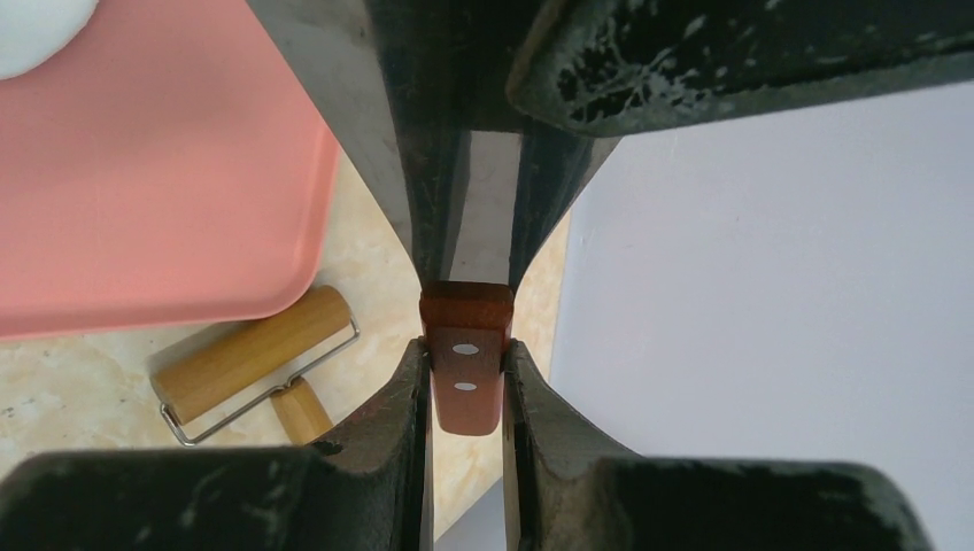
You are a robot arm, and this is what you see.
<question>In a top-to-bottom list of what's in the photo, would the dough be placed after the wooden rolling pin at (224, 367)?</question>
<answer>no</answer>
<question>After the wrist spins the camera half a turn around its viewing axis, where would the dough be relative to the wooden rolling pin: left or right?</question>
<answer>right</answer>
<question>If the robot shifts sideways to the camera's right, does it go away from or toward the wooden rolling pin?</question>
<answer>away from</answer>
<question>To slide the dough toward the centre of the photo, which side of it should I push, left or right?</question>
<answer>left</answer>
<question>If the wooden rolling pin and the dough were lined up directly in front of the lens without changing how far each is from it, which would be at least partly hidden, the wooden rolling pin or the dough?</question>
<answer>the wooden rolling pin</answer>
<question>In image coordinates where y increases downward, which object has the bigger y value: the wooden rolling pin or the dough?</question>
<answer>the wooden rolling pin</answer>
